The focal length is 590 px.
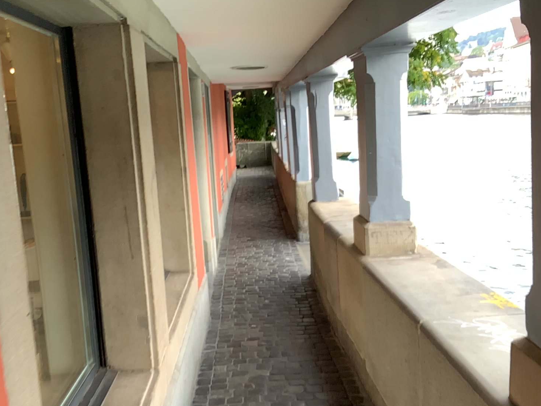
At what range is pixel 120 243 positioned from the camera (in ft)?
7.67

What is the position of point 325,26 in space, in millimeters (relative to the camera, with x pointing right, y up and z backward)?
(359, 1157, -3956)

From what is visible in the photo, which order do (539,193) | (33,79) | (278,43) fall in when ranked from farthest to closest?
(278,43)
(33,79)
(539,193)

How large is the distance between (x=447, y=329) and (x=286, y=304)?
278 centimetres

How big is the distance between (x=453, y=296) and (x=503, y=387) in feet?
2.62

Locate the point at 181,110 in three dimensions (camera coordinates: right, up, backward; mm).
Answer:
(-580, 602, -3847)

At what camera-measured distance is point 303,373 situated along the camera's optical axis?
3448mm

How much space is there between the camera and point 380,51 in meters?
3.22

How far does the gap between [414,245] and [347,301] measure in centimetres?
65

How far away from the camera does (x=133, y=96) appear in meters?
2.28

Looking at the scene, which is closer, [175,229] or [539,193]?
[539,193]

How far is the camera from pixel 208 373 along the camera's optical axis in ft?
11.5

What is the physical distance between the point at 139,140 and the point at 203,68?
8.97 ft

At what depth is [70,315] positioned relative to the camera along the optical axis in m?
2.40

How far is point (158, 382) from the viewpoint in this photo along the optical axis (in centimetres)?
239

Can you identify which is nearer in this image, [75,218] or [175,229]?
[75,218]

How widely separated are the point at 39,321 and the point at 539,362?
5.80 feet

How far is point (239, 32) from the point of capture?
403 centimetres

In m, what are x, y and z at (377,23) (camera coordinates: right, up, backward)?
(0.50, 0.84, -2.84)

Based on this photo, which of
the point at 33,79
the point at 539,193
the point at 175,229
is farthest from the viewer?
the point at 175,229

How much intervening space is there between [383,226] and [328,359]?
939mm

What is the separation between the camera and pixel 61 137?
230 cm

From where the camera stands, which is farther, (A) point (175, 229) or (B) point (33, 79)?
(A) point (175, 229)
